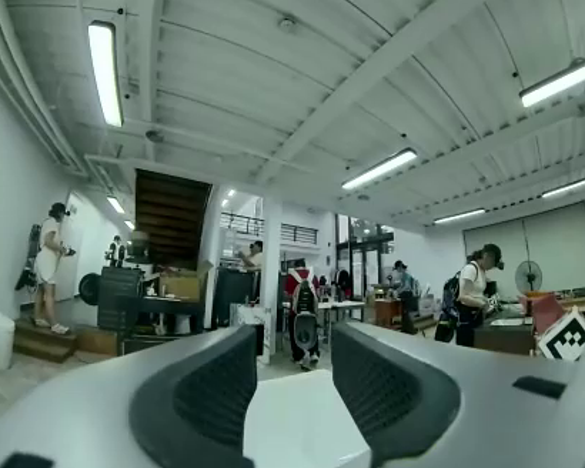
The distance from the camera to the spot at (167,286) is 245 centimeters.
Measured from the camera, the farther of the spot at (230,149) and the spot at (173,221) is the spot at (173,221).
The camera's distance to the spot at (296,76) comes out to 158 centimeters.
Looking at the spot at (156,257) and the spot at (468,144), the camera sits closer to the spot at (468,144).
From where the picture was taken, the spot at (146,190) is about 315 centimeters away.
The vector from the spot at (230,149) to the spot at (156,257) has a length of 244 centimeters.
